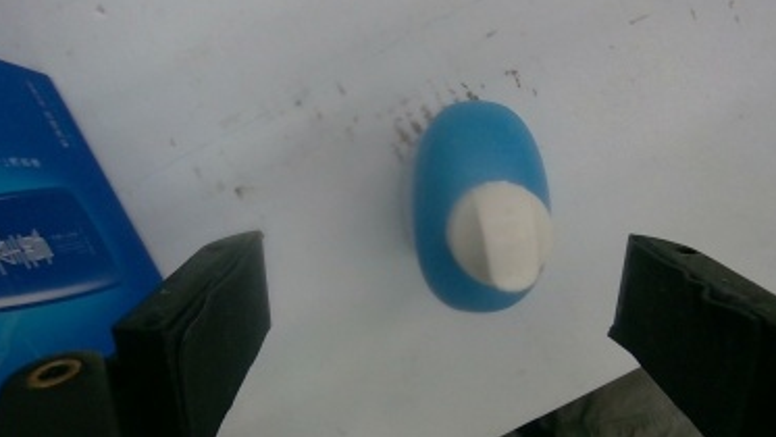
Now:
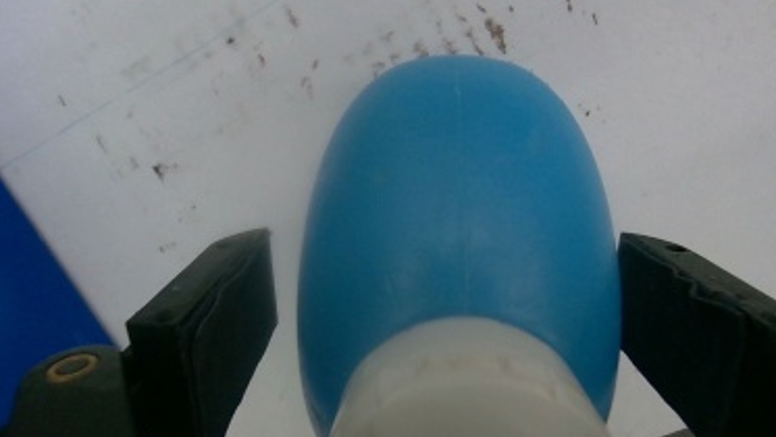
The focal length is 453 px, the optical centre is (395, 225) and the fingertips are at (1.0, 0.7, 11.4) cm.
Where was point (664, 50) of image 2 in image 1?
[579, 112]
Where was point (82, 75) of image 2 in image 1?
[189, 125]
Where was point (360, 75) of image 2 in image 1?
[386, 126]
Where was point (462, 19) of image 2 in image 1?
[452, 92]
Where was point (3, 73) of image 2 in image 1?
[131, 124]
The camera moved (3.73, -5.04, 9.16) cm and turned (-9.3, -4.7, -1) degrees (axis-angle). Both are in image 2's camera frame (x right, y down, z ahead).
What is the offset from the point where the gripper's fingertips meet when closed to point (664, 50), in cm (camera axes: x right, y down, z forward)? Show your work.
Match in image 1: (579, 112)
Lens distortion: small, but the parallax is too slight for a reliable depth
Depth by eye ≈ 20.3 cm
Right of the camera ≈ 12.2 cm
Down from the camera ≈ -7.9 cm
From the fingertips = (right, down, depth) - fingertips = (12.2, -7.9, 20.3) - (1.0, 0.7, 11.4) = (11.2, -8.6, 8.9) cm
Would the fingertips close on that exact spot? no
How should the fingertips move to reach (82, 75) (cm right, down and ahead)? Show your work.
Match in image 1: (189, 125)
Lens distortion: small
With the camera's turn undone = (189, 125) rotated by (9.3, 4.7, 1) degrees = (226, 46)
Disparity in x = 226 - 82 = 144 px
Pixels from centre = 226 - 395 = -169 px
Depth = (focal length * move right - pixels from centre * move ahead) / disparity = (453 * 3.73 - (-169) * 9.16) / 144 = (1689.69 - (-1548.04)) / 144 = 3237.73 / 144 = 22.5 cm
Right of the camera ≈ -15.8 cm
Down from the camera ≈ -7.5 cm
From the fingertips = (right, down, depth) - fingertips = (-15.8, -7.5, 22.5) - (1.0, 0.7, 11.4) = (-16.8, -8.2, 11.1) cm
Would the fingertips close on that exact spot? no
